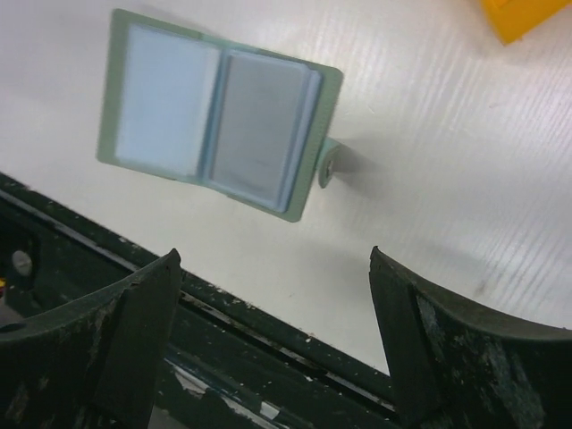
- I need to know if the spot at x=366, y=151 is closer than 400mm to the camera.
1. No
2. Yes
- 2.
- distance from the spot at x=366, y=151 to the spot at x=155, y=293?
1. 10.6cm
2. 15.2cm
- 2.
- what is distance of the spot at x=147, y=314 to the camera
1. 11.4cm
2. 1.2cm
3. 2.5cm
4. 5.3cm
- 1.
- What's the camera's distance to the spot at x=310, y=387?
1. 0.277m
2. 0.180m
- 1.
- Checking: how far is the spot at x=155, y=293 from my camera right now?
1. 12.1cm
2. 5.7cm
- 1.
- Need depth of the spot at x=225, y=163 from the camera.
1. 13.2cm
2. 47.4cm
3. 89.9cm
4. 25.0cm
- 4.
